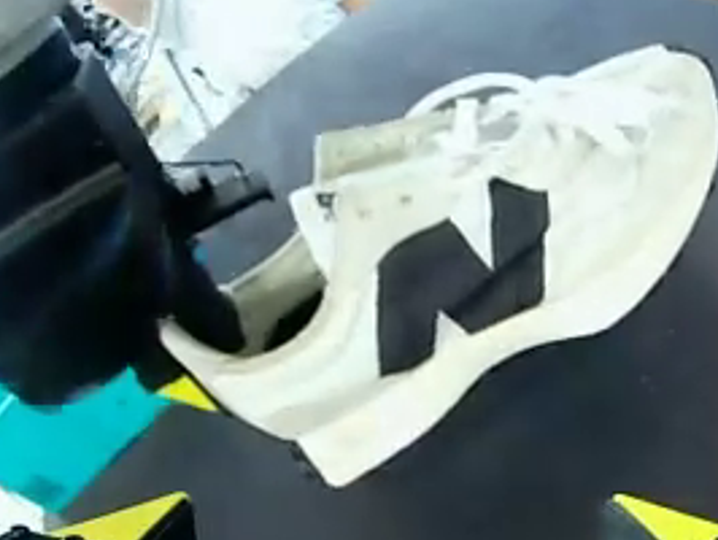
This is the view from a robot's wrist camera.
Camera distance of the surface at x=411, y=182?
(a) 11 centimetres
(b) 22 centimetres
b
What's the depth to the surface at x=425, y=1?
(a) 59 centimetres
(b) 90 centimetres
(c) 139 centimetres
b
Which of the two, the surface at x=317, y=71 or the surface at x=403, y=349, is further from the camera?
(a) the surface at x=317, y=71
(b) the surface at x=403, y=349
a
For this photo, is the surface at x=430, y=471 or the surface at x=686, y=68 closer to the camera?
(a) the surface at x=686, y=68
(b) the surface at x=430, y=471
a
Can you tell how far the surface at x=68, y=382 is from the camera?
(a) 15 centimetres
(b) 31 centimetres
a
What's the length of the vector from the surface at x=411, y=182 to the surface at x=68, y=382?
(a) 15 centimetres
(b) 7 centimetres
a
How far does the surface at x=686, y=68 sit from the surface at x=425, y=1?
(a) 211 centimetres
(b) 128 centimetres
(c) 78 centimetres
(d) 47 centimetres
c
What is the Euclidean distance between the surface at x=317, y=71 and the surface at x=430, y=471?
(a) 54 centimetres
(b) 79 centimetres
b
